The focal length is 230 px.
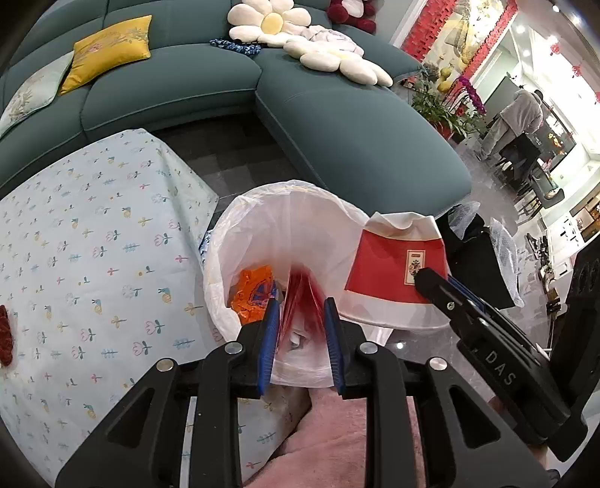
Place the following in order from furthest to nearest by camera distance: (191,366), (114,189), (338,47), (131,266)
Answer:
(338,47), (114,189), (131,266), (191,366)

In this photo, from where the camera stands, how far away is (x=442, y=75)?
4.866 feet

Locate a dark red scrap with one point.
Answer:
[4,338]

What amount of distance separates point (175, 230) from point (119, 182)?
14.3 centimetres

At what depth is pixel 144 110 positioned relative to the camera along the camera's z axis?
54.4 cm

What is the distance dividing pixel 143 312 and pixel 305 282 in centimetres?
30.6

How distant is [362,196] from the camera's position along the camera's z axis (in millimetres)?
529

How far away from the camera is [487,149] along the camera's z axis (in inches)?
117.17

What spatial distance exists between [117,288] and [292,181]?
27.3cm

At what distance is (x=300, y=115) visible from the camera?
0.61m

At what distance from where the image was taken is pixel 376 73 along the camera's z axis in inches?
29.47

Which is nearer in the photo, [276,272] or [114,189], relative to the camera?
[114,189]

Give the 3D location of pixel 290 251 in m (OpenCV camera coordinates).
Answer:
(-0.020, 0.014, 0.432)

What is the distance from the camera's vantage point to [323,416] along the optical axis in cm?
19.1

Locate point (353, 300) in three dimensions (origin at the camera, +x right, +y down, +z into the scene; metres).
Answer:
(0.039, 0.042, 0.166)

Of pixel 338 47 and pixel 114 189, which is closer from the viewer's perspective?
pixel 114 189

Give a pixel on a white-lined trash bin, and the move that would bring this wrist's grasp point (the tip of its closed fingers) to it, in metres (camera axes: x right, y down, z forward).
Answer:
(284, 225), offset (-0.026, -0.066, 0.245)

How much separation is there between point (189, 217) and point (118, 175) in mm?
192

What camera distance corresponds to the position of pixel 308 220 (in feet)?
1.22

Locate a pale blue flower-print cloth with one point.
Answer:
[93,244]

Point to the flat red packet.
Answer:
(300,296)
